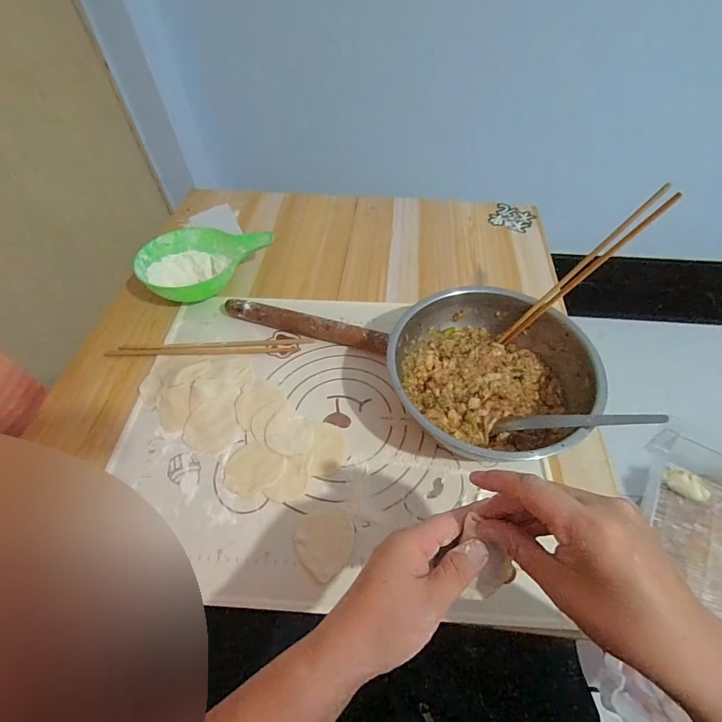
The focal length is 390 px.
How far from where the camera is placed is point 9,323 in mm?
654

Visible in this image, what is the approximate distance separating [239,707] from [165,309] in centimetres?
51.0

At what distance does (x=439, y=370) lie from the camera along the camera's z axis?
49.0cm

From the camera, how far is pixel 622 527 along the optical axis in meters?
0.202

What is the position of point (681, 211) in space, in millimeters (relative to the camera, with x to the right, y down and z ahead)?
(1062, -494, 1284)

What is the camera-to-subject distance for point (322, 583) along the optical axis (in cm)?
37.5

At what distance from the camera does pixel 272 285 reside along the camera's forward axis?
0.616 metres

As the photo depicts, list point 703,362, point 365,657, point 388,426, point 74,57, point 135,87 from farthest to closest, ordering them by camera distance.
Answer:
point 703,362
point 135,87
point 74,57
point 388,426
point 365,657

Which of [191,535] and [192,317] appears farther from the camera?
[192,317]

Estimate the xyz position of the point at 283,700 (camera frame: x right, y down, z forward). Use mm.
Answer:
(-45, 198, 225)

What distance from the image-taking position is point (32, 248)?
2.378ft

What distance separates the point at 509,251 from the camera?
26.63 inches

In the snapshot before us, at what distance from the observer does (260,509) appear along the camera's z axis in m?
0.415

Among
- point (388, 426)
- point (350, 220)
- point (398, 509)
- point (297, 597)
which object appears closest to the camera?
point (297, 597)

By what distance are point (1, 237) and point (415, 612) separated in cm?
86.2

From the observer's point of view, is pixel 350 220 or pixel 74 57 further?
pixel 74 57

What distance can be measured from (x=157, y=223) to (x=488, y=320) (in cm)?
97.6

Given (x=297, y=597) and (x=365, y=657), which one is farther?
(x=297, y=597)

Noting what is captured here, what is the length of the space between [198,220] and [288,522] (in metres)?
0.591

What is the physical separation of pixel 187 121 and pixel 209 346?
0.805 meters

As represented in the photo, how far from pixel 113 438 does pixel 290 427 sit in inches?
8.42

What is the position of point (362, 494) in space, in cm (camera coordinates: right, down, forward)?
(0.1, 14.6, 42.4)

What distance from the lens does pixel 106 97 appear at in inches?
35.35
